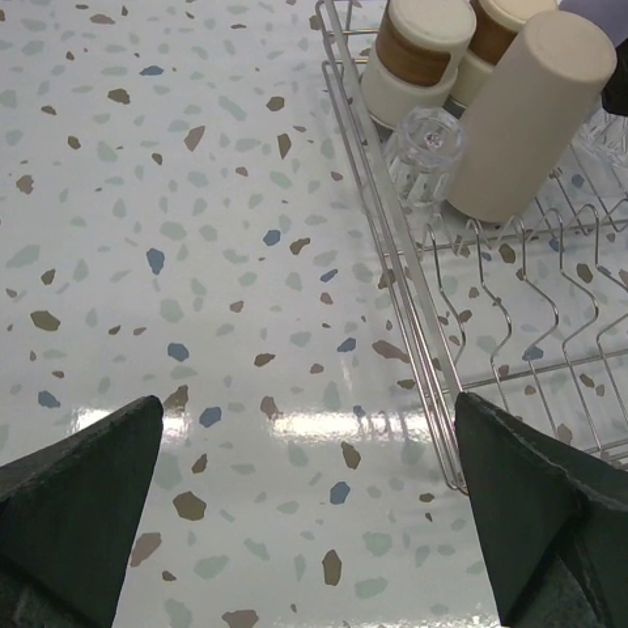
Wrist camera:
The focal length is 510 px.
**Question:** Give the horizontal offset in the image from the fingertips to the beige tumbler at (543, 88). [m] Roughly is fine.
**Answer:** 0.13m to the right.

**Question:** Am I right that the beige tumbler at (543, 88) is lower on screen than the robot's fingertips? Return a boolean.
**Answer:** False.

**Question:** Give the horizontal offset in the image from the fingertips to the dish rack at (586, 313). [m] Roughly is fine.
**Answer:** 0.22m to the right.

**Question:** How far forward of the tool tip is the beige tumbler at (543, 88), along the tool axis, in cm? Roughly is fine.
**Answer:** 22cm.

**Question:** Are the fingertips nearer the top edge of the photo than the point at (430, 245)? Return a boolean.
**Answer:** False.

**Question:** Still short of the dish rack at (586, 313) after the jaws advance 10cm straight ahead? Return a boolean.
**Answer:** True

